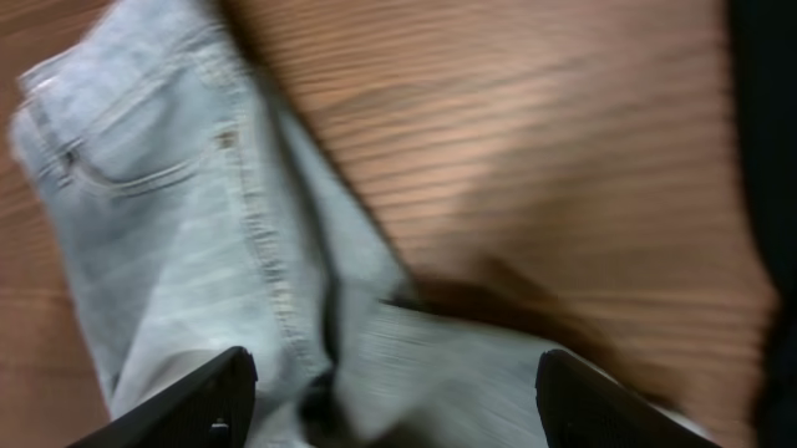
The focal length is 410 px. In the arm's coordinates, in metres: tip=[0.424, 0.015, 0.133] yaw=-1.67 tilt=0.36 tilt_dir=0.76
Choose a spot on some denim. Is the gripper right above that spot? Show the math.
Denim: at (228, 254)
Spot straight below the gripper: (464, 238)
Gap right in the picture ≈ -0.128 m
Gap up in the picture ≈ -0.011 m
Picture right, in the arm's axes = (cos(yaw), sin(yaw)) = (cos(-1.67), sin(-1.67)) = (-0.099, -0.995)
Picture up, in the arm's axes = (-sin(yaw), cos(yaw)) = (0.995, -0.099)
Move = gap right × picture right + gap up × picture up = -0.128 × (-0.099, -0.995) + (-0.011) × (0.995, -0.099) = (0.002, 0.128) m
Target = tip + move = (0.424, 0.015) + (0.002, 0.128) = (0.426, 0.143) m
Length of the move = √(0.002² + 0.128²) = 0.128 m
Lined up (within 0.02 m)? 0.128 ≥ 0.02, so no
